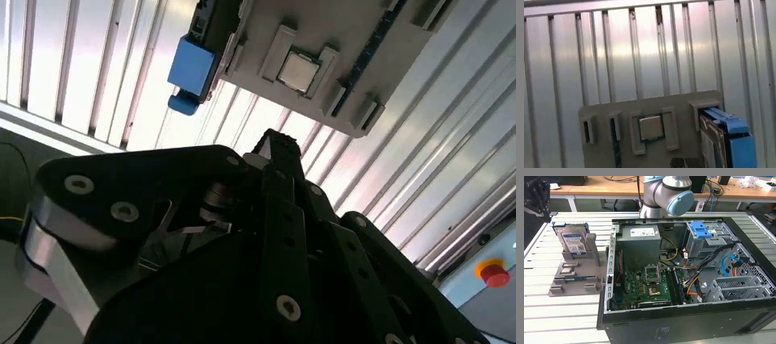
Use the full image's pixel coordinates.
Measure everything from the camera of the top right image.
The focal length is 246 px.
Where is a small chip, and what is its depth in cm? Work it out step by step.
Position in the image: (652, 128)
Opposite edges: (649, 115), (652, 140)
Size in pixels = √((652 - 649)² + (140 - 115)²) = 25 px
Physical size ≈ 3.6 cm
Depth = focal length × physical size / size in pixels = 246 × 3.6 / 25 = 35.4 cm
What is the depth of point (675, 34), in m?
0.367
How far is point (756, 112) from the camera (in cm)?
36.9
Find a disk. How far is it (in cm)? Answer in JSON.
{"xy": [726, 147], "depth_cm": 21.0}
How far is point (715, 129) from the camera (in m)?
0.235
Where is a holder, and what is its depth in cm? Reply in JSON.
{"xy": [601, 151], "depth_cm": 35.0}
